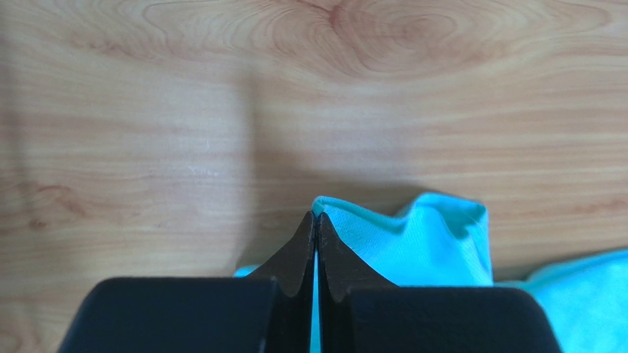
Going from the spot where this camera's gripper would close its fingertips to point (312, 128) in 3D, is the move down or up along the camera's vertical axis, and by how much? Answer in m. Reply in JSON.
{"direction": "up", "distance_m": 0.045}

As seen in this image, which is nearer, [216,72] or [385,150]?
[216,72]

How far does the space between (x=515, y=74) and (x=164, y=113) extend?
18.3 cm

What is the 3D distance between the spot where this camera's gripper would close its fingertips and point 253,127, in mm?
56

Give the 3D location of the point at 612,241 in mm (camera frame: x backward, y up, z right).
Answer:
(-229, -45, 214)

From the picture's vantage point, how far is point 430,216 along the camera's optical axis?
7.16 inches

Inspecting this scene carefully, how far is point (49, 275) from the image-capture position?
0.17 metres

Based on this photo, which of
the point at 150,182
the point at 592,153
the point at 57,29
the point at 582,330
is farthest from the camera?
the point at 582,330

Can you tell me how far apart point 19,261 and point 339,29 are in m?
0.20

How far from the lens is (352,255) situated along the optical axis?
3.71 inches

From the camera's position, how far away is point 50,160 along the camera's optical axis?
0.15 metres

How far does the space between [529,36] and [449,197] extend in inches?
3.74

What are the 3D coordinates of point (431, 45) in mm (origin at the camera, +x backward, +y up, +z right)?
(-158, 67, 56)

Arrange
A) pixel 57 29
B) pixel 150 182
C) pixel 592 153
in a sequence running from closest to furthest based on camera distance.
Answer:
pixel 57 29
pixel 150 182
pixel 592 153

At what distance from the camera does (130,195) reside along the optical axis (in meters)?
0.16

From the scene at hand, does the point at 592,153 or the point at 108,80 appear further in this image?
the point at 592,153

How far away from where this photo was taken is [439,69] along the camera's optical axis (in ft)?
0.54

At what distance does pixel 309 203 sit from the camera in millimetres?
180

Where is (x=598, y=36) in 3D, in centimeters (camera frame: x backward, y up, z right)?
(-17.0, 7.7, 15.1)

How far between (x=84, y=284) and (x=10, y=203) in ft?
0.18

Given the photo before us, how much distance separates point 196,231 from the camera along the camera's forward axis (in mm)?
175

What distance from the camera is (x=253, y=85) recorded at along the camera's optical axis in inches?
5.98

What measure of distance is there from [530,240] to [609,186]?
62mm

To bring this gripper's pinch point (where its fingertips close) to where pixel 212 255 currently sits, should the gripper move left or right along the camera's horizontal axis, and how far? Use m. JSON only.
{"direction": "left", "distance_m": 0.060}

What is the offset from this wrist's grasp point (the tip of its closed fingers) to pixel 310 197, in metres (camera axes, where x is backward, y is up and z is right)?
(-0.029, 0.009, -0.003)

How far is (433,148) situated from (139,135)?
15.4 centimetres
